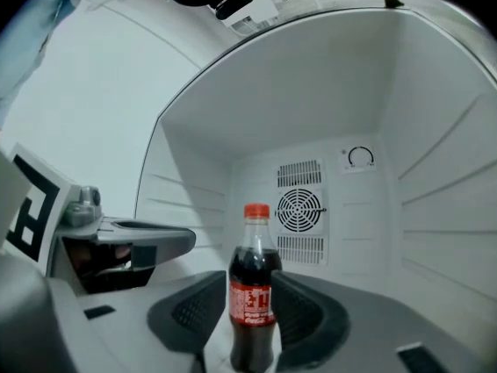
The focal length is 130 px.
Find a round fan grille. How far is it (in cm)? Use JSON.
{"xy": [298, 211], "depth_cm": 23.6}
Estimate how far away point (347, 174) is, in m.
0.198
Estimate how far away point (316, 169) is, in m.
0.231
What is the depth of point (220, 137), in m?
0.248
